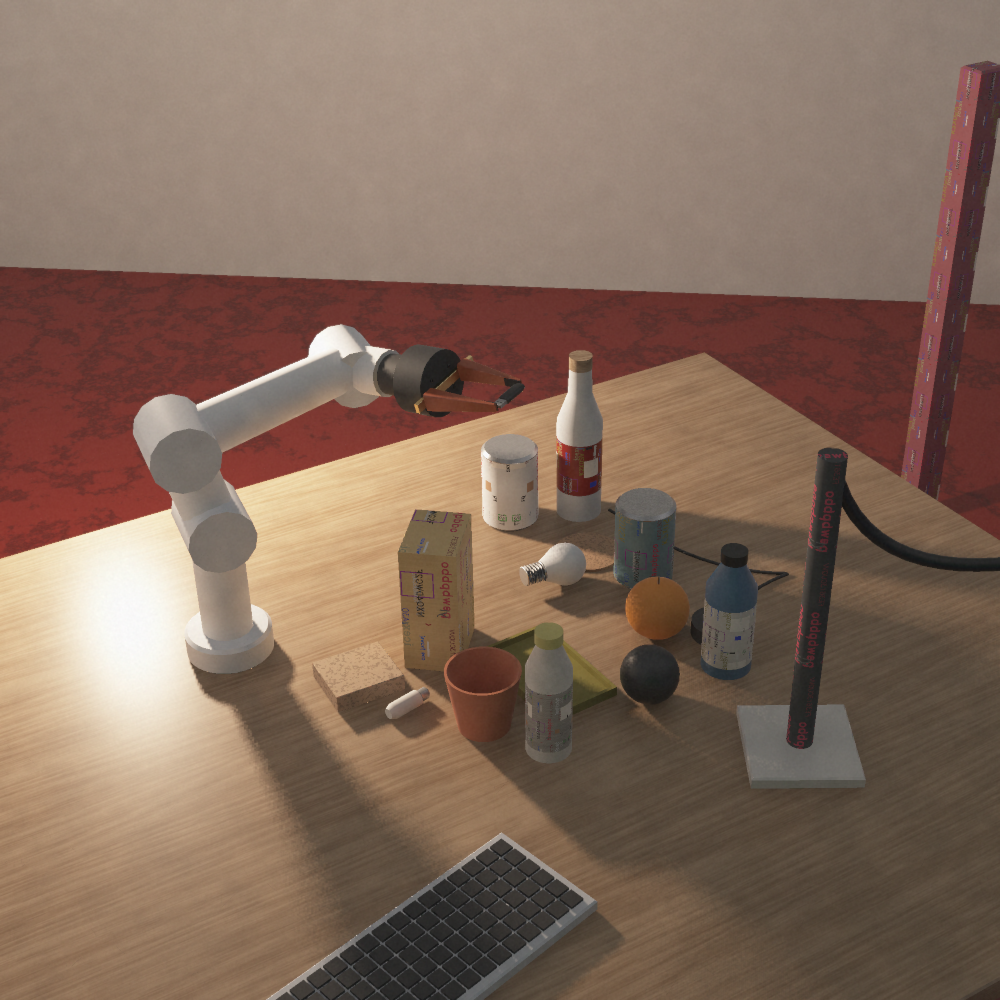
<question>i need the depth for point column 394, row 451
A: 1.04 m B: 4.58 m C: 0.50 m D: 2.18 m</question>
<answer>D</answer>
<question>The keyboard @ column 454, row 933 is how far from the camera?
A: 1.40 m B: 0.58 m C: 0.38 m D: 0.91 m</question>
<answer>A</answer>
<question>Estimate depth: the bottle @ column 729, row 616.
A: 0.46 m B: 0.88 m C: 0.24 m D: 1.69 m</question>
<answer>D</answer>
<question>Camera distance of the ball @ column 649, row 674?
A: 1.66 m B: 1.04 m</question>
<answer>A</answer>
